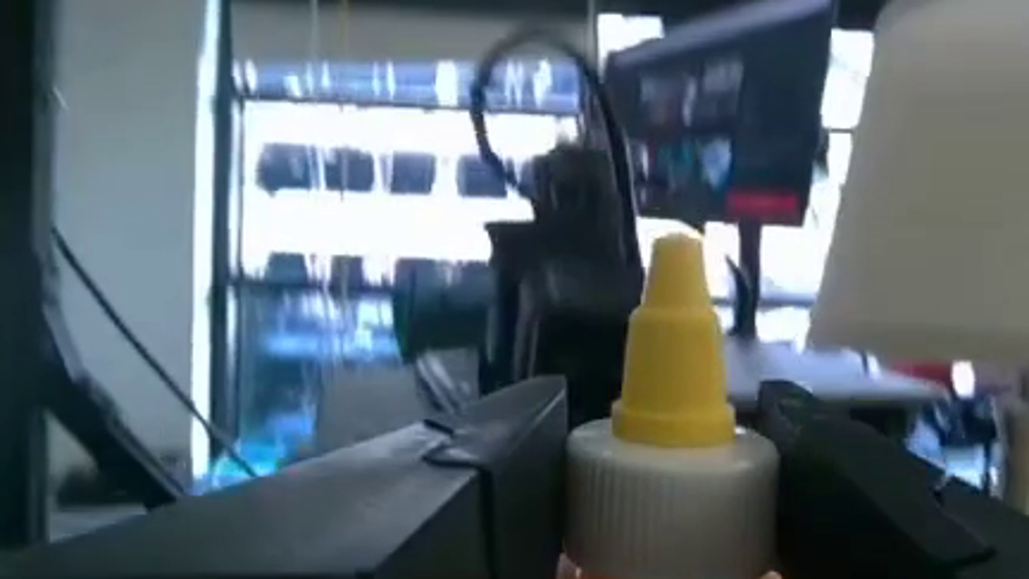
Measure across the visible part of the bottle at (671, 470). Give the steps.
Physical size ~ 2.5 cm
Edge pixels: (568, 470), (775, 470)
Size in pixels = 775 - 568 = 207 px
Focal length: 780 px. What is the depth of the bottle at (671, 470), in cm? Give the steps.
Distance = focal length * physical size / size in pixels = 780 * 2.5 / 207 = 9.4 cm
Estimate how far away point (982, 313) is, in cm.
35.3
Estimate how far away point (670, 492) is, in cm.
9.0
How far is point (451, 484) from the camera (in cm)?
6.6
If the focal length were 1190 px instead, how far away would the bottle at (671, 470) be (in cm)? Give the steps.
Distance = focal length * physical size / size in pixels = 1190 * 2.5 / 207 = 14.4 cm
